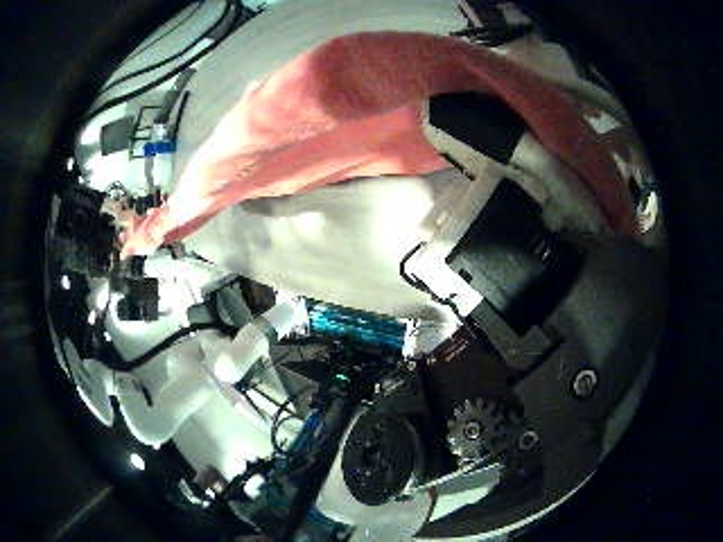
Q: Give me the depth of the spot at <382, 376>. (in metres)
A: 0.504 metres.
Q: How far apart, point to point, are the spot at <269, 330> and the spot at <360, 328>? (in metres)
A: 0.261 metres.
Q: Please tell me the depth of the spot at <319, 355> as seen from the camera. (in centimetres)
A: 65.7 centimetres.
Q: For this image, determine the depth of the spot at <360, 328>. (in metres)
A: 0.488 metres.
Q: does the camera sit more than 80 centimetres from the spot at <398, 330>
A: No.
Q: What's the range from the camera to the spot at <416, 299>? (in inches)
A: 11.8 inches.
